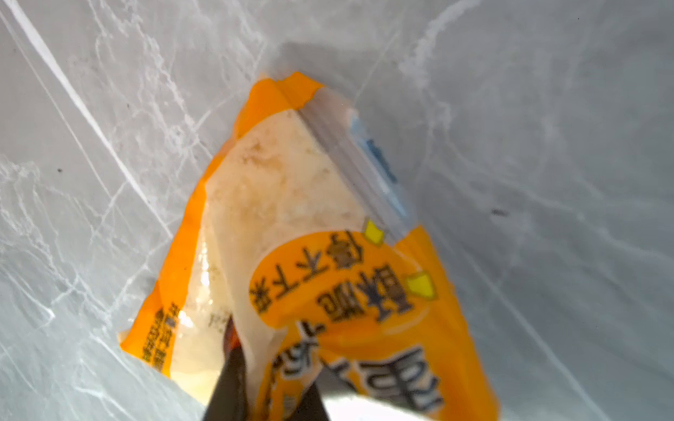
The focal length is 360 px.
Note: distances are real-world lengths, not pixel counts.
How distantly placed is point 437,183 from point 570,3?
1.70 inches

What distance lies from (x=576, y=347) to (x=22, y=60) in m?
0.184

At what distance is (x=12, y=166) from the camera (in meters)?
0.120

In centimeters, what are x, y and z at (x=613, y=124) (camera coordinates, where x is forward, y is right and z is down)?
(8.5, 5.5, -1.7)

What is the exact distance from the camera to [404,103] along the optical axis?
9.1cm

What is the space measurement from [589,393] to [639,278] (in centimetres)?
2.6

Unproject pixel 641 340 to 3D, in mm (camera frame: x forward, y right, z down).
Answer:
(94, 61, 24)

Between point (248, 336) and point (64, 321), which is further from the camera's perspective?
point (64, 321)

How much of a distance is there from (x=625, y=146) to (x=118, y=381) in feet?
0.528

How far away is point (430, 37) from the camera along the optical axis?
8.7 cm

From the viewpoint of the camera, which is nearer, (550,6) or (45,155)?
(550,6)

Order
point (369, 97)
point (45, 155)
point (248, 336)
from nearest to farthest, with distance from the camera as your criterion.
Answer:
point (248, 336), point (369, 97), point (45, 155)

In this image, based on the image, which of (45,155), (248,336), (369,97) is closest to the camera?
(248,336)

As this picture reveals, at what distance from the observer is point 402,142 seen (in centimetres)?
9.3

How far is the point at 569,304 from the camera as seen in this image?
0.311ft

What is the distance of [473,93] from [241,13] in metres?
0.062

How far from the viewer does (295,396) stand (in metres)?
0.072

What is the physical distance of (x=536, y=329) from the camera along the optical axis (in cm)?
9.7

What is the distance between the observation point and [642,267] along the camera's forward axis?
0.091 metres

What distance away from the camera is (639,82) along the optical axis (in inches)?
3.27

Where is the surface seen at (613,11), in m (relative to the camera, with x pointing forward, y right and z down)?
(0.081, 0.054, -0.038)

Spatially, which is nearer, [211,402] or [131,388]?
[211,402]
